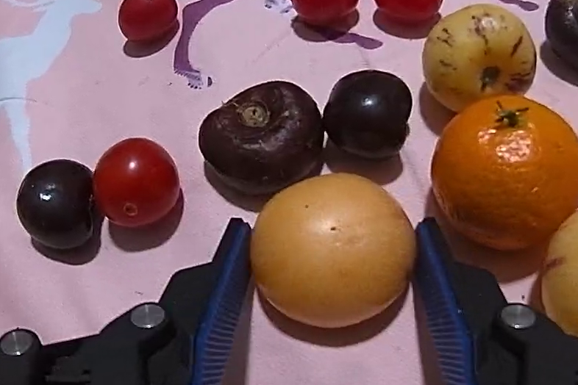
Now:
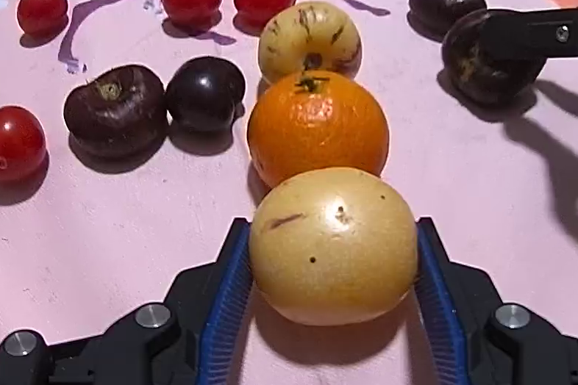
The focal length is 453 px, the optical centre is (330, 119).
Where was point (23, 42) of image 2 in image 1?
[128, 50]
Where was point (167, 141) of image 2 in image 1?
[325, 169]
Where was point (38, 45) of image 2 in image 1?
[147, 54]
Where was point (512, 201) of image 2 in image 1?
out of view
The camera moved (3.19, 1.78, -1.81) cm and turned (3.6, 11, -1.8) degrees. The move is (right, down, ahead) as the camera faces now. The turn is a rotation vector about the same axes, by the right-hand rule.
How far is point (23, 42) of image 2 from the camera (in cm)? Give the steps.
In image 1: (128, 50)
Lens distortion: too large to triangulate
Estimated depth ~ 21.2 cm
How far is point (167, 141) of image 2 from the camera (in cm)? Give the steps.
In image 1: (325, 169)
Lens distortion: too large to triangulate
Estimated depth ~ 16.8 cm
